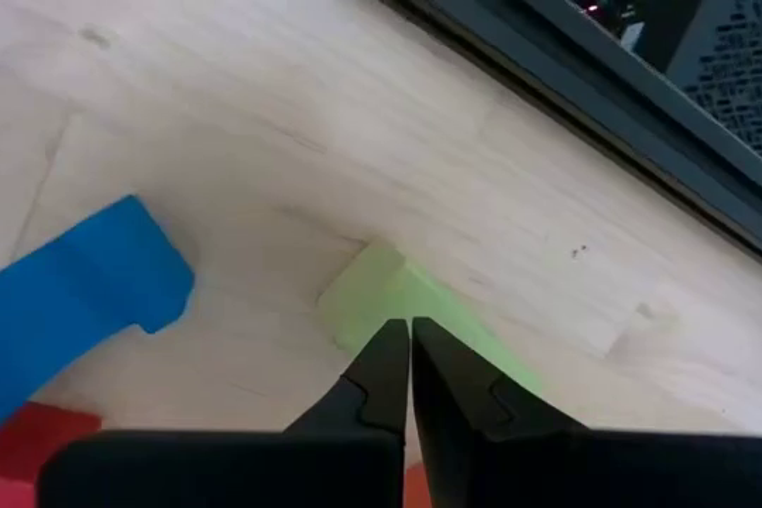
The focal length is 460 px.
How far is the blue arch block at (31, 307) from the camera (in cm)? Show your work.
Physical span ~ 2.8 cm
Endpoints: (6, 266), (66, 365)
Span in the image = sqrt((66 - 6)**2 + (365 - 266)**2) = 116 px
Distance = focal length * physical span / span in the image = 460 * 2.8 / 116 = 11.1 cm
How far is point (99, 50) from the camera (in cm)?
11.1
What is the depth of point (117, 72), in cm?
11.3
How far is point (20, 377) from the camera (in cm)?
11.0
